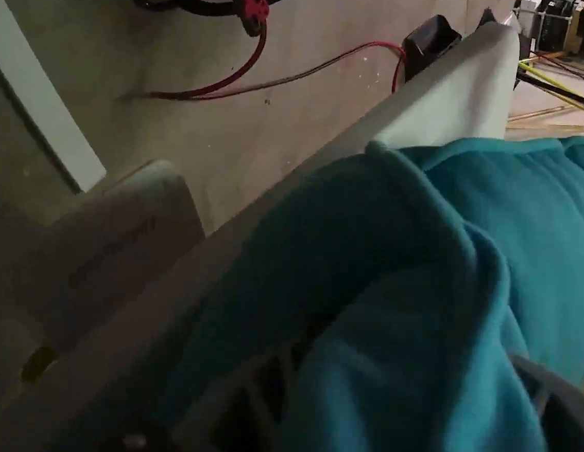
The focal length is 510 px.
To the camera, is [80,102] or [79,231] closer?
[79,231]

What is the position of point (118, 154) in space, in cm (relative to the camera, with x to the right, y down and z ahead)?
(-35.2, -14.3, 104.8)

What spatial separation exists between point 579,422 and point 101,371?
123 millimetres

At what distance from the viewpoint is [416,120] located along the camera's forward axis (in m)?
0.25

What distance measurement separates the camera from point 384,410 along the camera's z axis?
3.41 inches

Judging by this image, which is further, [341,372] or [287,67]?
[287,67]

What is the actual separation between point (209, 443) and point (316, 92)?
149.9 cm

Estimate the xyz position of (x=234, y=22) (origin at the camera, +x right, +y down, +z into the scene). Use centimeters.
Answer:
(-14.3, -46.7, 115.5)

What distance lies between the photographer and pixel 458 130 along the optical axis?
0.30 metres

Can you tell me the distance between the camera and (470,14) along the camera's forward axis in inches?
88.47

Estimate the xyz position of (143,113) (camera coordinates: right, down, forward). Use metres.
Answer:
(-0.308, -0.229, 1.058)

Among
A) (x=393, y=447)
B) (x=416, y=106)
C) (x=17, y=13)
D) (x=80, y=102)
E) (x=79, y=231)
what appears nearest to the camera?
(x=393, y=447)

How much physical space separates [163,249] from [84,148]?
0.80 meters

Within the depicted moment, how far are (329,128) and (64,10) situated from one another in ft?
3.09

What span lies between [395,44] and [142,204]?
5.770 ft

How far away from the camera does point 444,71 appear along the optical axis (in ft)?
0.89

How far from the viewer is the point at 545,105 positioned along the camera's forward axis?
2405 millimetres

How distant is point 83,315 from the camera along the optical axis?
0.703 feet

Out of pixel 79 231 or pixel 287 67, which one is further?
pixel 287 67

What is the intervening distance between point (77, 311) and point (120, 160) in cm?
90.5

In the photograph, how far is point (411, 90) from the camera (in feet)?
0.84

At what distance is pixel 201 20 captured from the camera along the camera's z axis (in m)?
1.08

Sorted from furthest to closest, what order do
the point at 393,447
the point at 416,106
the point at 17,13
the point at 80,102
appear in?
the point at 80,102
the point at 17,13
the point at 416,106
the point at 393,447
